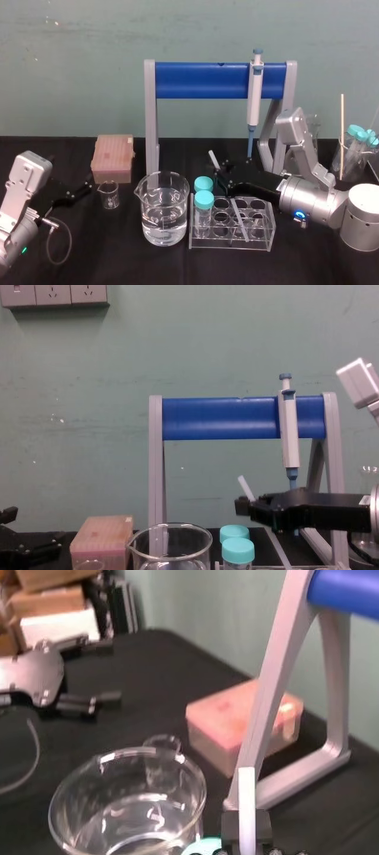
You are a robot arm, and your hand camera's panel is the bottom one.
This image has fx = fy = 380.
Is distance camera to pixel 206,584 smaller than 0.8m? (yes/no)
no
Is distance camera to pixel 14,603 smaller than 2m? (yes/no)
yes
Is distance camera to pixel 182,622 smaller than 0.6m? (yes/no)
no
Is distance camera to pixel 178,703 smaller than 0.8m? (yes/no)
yes
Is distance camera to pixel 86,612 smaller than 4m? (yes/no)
yes
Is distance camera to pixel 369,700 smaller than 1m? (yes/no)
yes
